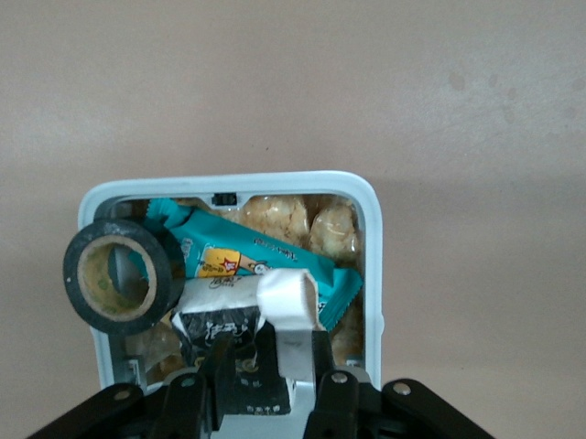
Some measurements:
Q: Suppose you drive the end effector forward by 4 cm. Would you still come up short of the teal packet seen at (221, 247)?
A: Nope
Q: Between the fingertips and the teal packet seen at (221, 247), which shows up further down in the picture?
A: The fingertips
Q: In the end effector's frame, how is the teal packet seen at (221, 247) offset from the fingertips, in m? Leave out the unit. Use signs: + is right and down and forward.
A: (-0.027, -0.044, 0.024)
